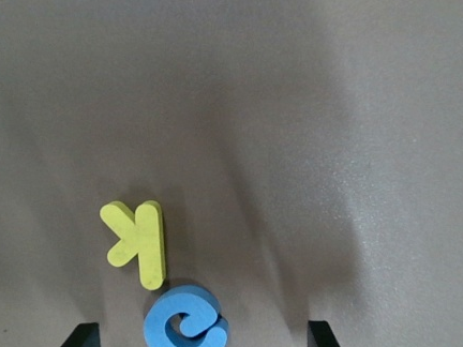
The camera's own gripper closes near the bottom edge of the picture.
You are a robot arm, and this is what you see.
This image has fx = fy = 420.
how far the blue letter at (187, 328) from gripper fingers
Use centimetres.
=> 0.9 cm
